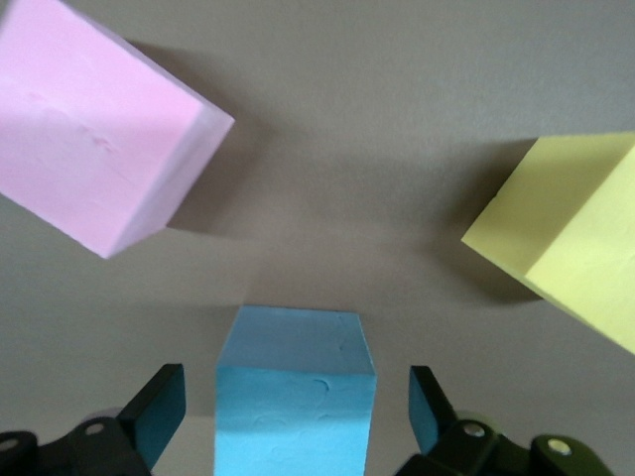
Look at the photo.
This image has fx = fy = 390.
<question>Looking at this photo, what's the depth of point [289, 385]? Reply in plain English.</question>
<answer>Somewhere near 142 mm.</answer>
<question>Looking at this photo, what's the depth of point [292, 445]? Reply in plain English.</question>
<answer>Somewhere near 147 mm.</answer>
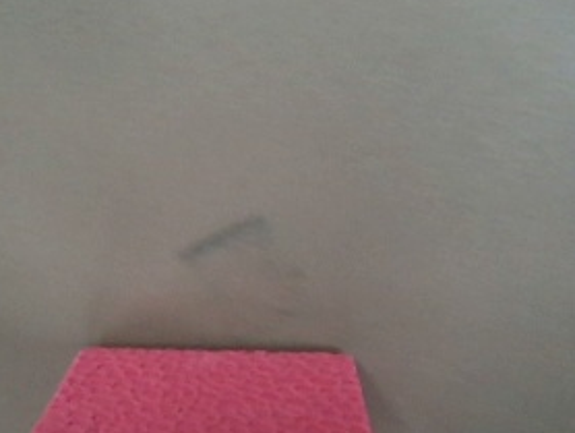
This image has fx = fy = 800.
<question>Looking at this photo, what's the depth of point [480, 415]? Reply in plain English.</question>
<answer>Somewhere near 180 mm.</answer>
<question>Looking at this photo, what's the depth of point [400, 206]? Reply in plain English.</question>
<answer>Somewhere near 171 mm.</answer>
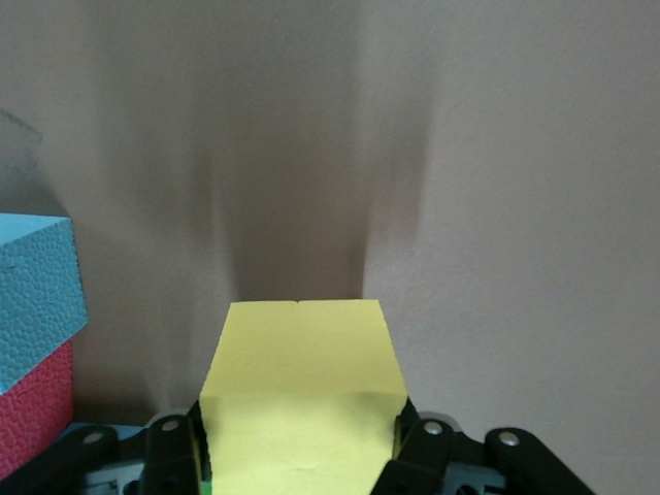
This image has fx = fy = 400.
<question>Looking at this photo, what's the depth of point [299, 118]? Reply in plain English.</question>
<answer>Somewhere near 178 mm.</answer>
<question>Looking at this photo, what's the depth of point [345, 383]? Reply in plain English.</question>
<answer>Somewhere near 115 mm.</answer>
